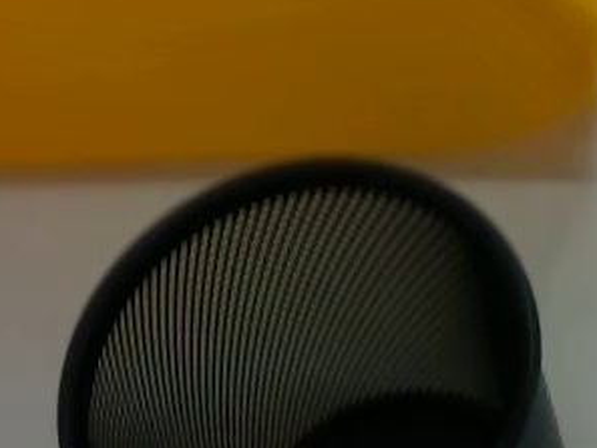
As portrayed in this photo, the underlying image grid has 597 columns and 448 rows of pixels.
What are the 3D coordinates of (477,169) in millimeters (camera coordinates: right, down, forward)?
(52, -16, 357)

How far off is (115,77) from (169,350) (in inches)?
4.47

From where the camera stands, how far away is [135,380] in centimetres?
26.0

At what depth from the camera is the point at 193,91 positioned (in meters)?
0.354

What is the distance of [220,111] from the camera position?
360mm

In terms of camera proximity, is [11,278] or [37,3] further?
[11,278]

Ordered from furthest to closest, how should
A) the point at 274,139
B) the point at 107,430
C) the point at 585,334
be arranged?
1. the point at 274,139
2. the point at 585,334
3. the point at 107,430

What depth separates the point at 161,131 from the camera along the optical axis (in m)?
0.374

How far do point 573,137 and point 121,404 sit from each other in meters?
0.164

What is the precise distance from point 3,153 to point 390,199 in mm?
186

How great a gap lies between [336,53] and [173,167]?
0.275 ft

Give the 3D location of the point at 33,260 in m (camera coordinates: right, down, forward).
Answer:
(-0.084, 0.011, 0.386)

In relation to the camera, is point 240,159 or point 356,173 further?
point 240,159

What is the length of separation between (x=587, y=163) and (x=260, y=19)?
10.1cm

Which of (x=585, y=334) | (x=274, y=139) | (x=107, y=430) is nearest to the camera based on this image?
(x=107, y=430)

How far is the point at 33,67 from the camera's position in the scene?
0.358 m

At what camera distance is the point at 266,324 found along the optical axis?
285 millimetres

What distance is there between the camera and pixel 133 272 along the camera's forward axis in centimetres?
25.3

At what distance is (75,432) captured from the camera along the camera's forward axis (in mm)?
232

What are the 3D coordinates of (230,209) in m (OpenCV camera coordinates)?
(-0.014, -0.003, 0.259)

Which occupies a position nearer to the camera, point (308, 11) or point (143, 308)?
point (143, 308)

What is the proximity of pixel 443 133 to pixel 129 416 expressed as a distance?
140mm

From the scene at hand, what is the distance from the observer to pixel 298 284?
0.916 ft
